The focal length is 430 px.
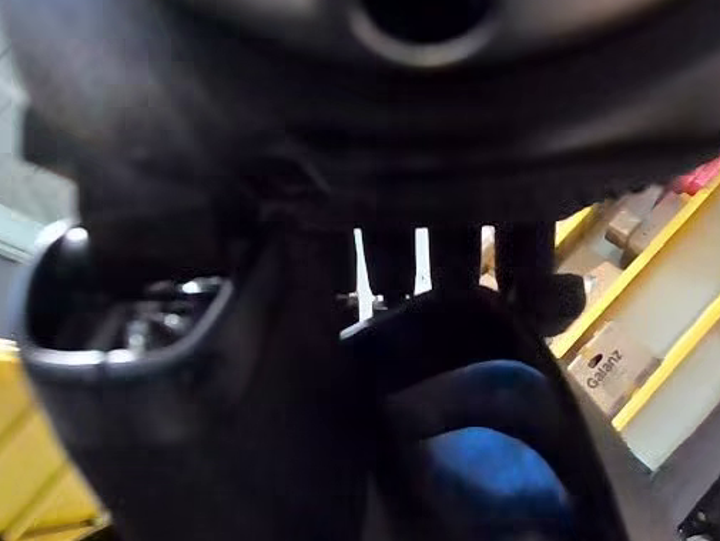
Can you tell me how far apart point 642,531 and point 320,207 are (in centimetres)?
6.1

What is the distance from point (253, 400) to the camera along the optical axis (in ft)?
0.21

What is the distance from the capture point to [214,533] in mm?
66

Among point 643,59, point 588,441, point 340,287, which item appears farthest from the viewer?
point 340,287

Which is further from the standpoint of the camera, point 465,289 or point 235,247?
point 465,289

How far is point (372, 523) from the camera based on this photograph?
8.9 cm

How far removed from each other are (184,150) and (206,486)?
46mm

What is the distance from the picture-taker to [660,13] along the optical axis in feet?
0.15

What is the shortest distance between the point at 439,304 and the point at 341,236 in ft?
0.10

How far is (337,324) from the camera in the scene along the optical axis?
7.9cm

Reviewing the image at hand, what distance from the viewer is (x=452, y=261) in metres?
0.13

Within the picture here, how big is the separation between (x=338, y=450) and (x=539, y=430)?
0.04m

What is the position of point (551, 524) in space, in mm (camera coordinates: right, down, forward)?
(35, 46, 74)

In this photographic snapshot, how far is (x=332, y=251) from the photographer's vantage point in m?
0.10

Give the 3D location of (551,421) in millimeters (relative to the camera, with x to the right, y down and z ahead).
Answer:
(37, 29, 80)

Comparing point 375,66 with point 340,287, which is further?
point 340,287

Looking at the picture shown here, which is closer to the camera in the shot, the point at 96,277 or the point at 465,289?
the point at 96,277

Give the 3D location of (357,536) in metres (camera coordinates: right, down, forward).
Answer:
(-0.001, 0.053, 0.084)

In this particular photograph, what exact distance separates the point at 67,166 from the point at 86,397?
3.2 centimetres

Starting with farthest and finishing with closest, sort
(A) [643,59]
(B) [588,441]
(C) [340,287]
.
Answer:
(C) [340,287] > (B) [588,441] > (A) [643,59]

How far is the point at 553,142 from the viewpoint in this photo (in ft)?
0.18

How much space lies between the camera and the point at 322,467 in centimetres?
7.8

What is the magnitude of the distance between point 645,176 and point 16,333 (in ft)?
0.28
